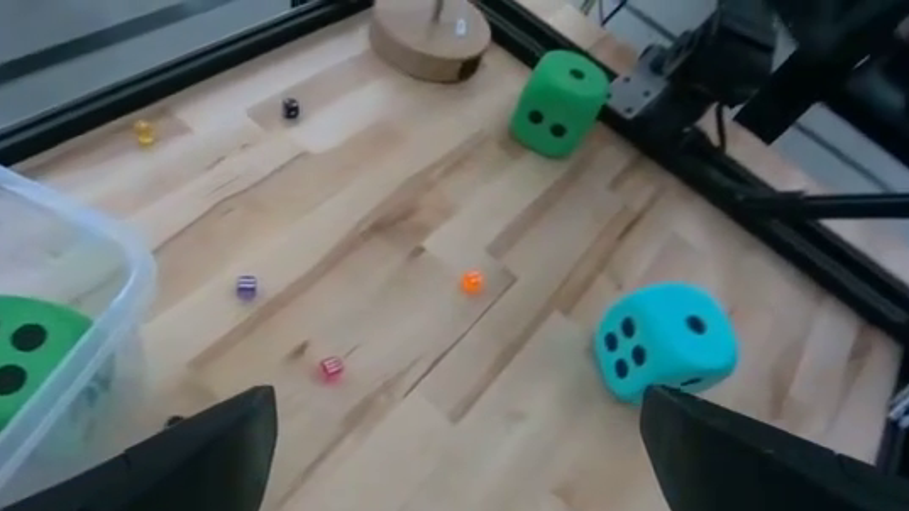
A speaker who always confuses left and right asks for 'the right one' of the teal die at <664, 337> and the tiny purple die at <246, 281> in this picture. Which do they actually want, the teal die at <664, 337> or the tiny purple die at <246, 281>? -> The tiny purple die
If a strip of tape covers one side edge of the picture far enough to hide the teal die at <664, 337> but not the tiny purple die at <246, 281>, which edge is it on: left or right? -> Right
